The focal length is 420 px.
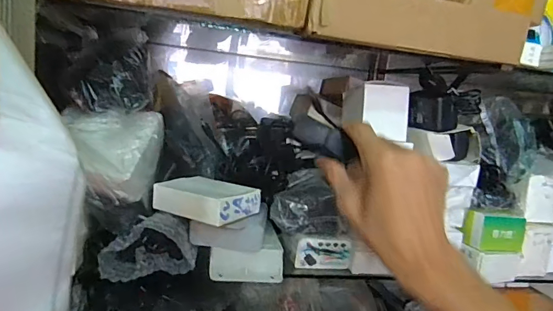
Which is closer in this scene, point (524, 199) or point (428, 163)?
point (428, 163)

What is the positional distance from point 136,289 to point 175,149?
22.2cm

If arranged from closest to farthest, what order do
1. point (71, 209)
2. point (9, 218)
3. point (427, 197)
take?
1. point (9, 218)
2. point (71, 209)
3. point (427, 197)

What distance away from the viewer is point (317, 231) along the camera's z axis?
51.2 centimetres

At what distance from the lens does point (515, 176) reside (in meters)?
0.557

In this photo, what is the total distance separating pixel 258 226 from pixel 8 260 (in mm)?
272

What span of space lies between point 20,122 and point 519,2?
49.1 centimetres

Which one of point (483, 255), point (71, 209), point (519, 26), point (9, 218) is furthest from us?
point (483, 255)

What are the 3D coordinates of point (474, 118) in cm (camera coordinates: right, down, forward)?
(28.1, -5.3, 59.2)

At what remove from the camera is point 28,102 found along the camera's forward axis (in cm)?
22.0

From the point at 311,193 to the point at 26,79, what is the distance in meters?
0.356

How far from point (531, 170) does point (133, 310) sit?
58.2 cm

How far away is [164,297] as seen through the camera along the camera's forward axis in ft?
2.009

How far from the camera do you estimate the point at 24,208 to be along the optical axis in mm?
223

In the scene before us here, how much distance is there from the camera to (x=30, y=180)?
22.3cm

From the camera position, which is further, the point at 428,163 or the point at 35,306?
the point at 428,163

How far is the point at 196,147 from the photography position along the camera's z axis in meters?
0.545

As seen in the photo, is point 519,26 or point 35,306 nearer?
point 35,306

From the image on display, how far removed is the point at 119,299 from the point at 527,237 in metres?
0.560

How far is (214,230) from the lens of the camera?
1.495 feet

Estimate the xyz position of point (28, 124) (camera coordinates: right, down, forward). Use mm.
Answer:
(-131, -16, 220)

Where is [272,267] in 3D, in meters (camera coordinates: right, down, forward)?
(-0.004, 0.128, 0.476)

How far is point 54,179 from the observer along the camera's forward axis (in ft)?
0.763
